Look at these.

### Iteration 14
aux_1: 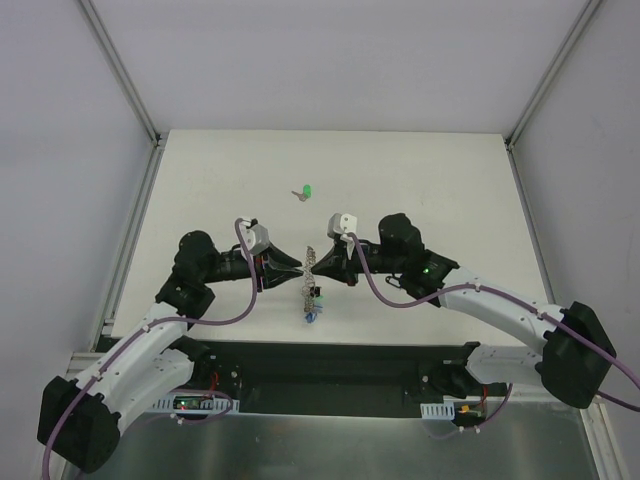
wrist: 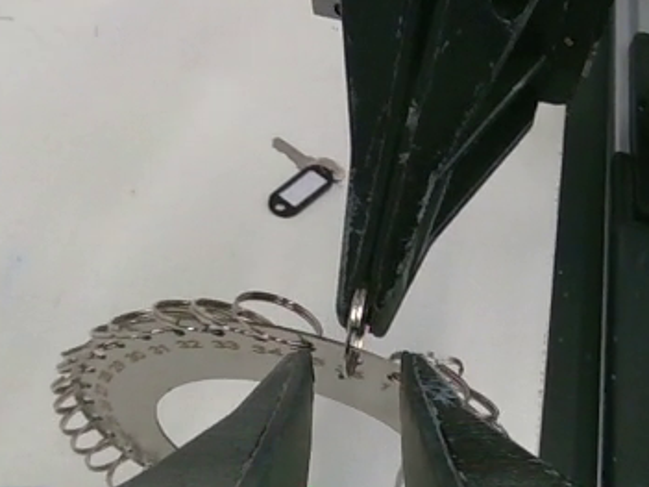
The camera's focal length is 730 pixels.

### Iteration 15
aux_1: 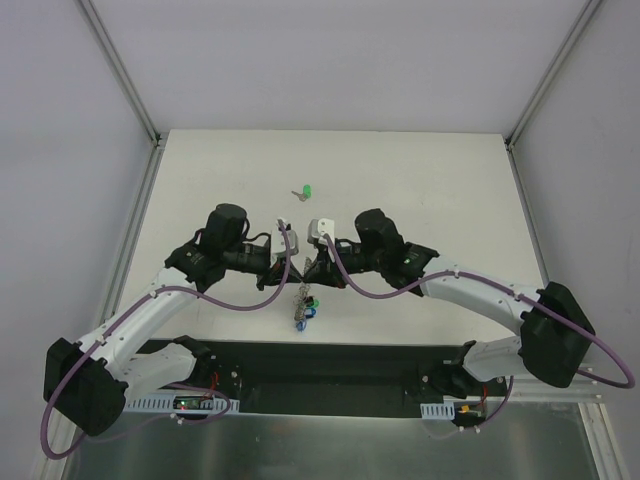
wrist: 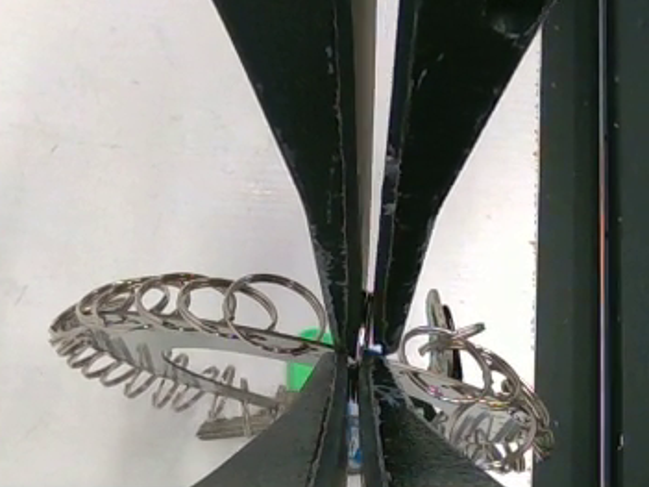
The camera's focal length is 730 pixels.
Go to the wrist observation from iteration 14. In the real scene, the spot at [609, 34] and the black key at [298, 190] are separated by 31.1 centimetres, point to point.
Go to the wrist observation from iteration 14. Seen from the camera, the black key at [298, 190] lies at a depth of 45.9 centimetres.
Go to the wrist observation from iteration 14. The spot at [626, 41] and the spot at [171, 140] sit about 36.6 centimetres from each other.
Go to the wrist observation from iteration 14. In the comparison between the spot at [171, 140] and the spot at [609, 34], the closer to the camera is the spot at [171, 140].
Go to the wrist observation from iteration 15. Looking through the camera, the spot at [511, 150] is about 34.6 centimetres away.
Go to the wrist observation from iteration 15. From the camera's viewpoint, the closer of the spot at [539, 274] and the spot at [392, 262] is the spot at [392, 262].
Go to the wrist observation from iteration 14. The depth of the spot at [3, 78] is 50.8 centimetres.
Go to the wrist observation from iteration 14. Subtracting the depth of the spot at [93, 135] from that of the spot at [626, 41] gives 9.8 centimetres.
